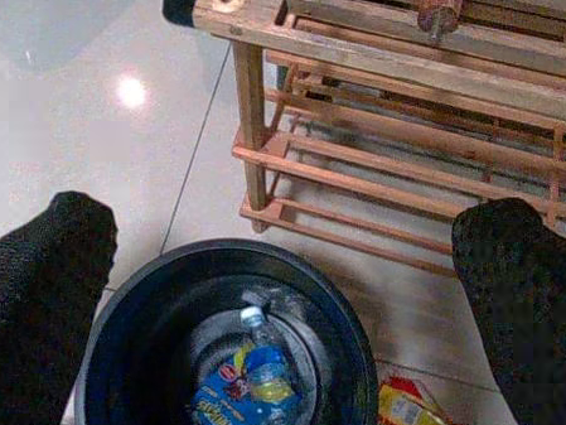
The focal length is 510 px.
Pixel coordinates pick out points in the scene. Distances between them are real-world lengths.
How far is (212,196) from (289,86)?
0.875 ft

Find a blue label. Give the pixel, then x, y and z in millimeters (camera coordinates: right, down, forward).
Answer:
(243, 391), at (-49, 220, 646)

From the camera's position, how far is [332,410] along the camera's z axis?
2.012 feet

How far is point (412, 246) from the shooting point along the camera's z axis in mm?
742

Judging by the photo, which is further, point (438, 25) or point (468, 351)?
point (468, 351)

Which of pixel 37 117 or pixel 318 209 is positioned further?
pixel 37 117

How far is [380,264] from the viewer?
744 millimetres

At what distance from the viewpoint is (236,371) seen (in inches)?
25.98

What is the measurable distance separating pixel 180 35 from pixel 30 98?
283 mm

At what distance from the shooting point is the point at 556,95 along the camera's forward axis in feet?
0.952

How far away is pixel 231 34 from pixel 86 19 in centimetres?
71.0

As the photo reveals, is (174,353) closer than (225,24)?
No

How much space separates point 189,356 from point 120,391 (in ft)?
0.543

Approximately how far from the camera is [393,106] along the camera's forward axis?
0.795 meters

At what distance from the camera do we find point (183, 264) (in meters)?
0.499

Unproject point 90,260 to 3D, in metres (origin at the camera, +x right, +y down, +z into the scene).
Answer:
(-0.032, 0.008, 0.084)

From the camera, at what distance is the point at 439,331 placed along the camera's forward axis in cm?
71.1

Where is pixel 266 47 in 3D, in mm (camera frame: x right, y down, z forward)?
(-10, -103, 312)
